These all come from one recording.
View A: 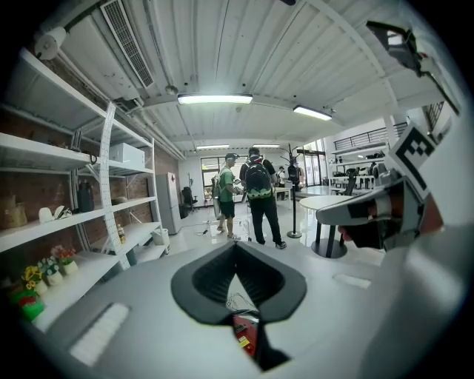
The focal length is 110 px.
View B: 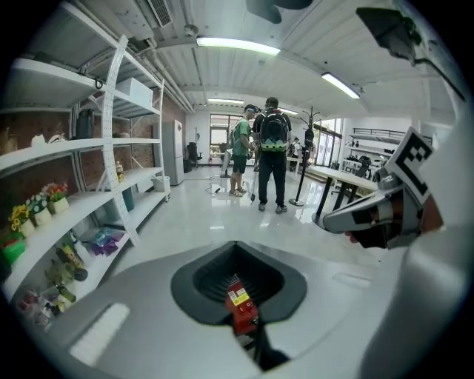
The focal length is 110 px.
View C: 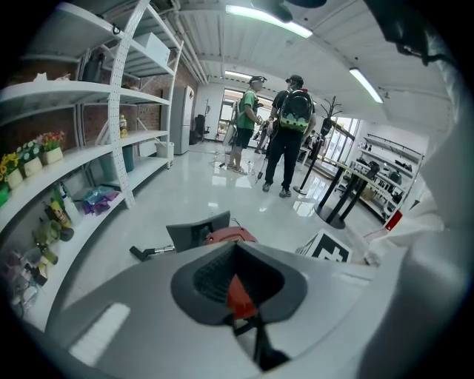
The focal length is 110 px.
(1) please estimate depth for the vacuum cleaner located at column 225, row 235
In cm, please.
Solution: 35 centimeters
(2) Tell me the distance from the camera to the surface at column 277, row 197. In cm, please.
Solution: 149 centimeters
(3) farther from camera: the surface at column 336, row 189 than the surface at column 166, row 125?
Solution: Yes
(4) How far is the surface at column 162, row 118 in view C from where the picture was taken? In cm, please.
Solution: 180 centimeters
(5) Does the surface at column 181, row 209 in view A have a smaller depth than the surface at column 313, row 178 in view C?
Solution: No
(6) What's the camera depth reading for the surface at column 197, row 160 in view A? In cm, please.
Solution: 474 centimeters
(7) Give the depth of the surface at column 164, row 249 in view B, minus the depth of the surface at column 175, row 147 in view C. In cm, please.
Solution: -126 centimeters
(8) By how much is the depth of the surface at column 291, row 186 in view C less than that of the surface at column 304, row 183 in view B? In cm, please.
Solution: 126 centimeters
